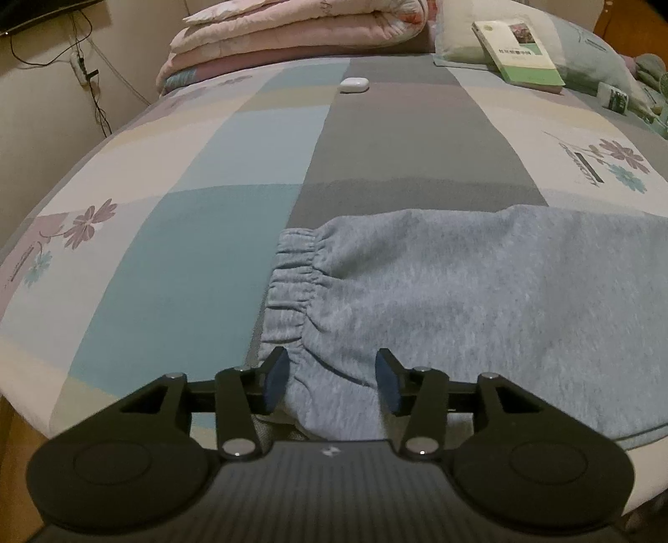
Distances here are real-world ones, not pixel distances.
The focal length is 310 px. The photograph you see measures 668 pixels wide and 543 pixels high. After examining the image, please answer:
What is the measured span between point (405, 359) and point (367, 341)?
0.070ft

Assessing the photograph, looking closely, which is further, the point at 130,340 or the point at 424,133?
the point at 424,133

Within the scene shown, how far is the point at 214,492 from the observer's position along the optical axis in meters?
0.046

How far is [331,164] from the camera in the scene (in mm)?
310

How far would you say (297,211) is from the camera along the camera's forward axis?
10.44 inches

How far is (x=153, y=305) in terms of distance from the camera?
221 mm

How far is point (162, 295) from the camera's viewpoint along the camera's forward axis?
0.225 m

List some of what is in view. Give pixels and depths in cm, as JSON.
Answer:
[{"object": "small white case", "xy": [354, 85], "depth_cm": 45.7}, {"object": "quilt", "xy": [292, 33], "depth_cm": 70.0}, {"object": "book", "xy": [518, 50], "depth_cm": 48.5}, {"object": "bed", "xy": [175, 259], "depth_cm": 25.0}]

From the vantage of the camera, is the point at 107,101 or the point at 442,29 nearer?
the point at 442,29

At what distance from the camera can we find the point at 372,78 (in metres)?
0.521

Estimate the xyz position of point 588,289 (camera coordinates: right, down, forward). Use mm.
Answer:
(186, 6, 167)

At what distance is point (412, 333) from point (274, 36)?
974mm

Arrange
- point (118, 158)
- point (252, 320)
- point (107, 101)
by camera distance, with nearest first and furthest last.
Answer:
point (252, 320) < point (118, 158) < point (107, 101)

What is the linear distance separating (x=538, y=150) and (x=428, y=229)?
0.823ft

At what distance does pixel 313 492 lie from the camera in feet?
0.159

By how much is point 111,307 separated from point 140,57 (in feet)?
6.008

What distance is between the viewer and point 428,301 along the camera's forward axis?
16.4 cm

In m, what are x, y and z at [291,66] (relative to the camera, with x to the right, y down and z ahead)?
(-0.107, -0.589, 0.698)
